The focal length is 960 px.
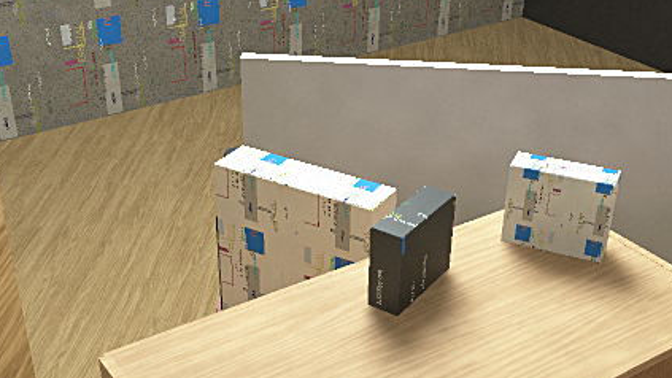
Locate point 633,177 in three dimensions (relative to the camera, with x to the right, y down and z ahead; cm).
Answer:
(45.5, -1.8, 146.2)

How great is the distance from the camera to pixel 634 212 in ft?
4.890

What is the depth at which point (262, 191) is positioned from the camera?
39.29 inches

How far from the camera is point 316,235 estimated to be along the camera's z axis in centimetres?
98.5

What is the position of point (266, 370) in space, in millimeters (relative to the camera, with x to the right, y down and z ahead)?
(-49, 129, 669)

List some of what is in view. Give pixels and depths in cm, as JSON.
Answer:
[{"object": "box", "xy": [560, 205], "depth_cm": 79.1}]

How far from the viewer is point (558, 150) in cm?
145.2

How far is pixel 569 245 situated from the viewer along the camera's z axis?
804mm

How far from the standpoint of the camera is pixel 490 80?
1409 millimetres

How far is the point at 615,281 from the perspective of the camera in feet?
2.545

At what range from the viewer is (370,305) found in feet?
2.426
